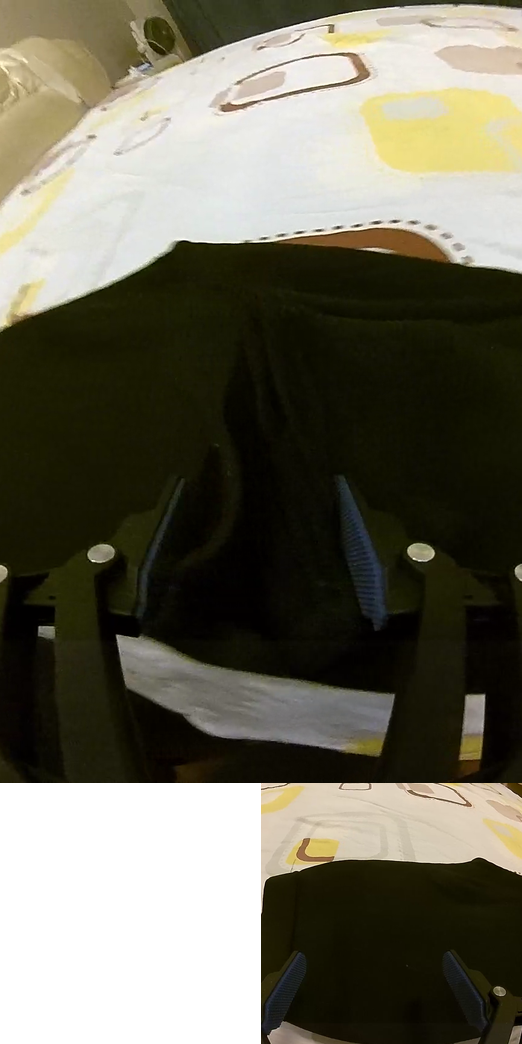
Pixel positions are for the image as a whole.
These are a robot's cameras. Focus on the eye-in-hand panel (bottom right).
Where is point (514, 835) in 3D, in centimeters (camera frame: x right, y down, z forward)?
(37.7, -22.4, 44.2)

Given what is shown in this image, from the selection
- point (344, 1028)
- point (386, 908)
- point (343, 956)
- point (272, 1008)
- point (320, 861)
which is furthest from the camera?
point (320, 861)

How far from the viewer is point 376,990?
15.2 cm

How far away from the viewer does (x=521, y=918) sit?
226 millimetres

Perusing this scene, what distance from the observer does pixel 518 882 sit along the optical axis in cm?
25.8

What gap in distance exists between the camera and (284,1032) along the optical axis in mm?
128

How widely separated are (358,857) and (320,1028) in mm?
240

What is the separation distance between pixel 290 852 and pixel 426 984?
0.943ft

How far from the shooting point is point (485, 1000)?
0.07m

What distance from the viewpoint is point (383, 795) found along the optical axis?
472mm

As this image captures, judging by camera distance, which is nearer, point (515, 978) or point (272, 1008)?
point (272, 1008)

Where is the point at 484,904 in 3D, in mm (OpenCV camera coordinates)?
(123, -11, 227)

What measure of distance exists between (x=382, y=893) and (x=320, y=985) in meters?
0.12

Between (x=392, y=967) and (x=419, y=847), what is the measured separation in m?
0.23

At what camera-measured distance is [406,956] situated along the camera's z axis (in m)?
0.17

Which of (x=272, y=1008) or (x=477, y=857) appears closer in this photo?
(x=272, y=1008)

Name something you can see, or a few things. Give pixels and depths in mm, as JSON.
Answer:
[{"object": "black pants", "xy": [388, 912], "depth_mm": 196}, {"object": "bed sheet", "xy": [342, 813], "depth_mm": 376}]

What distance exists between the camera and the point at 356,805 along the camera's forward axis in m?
0.41
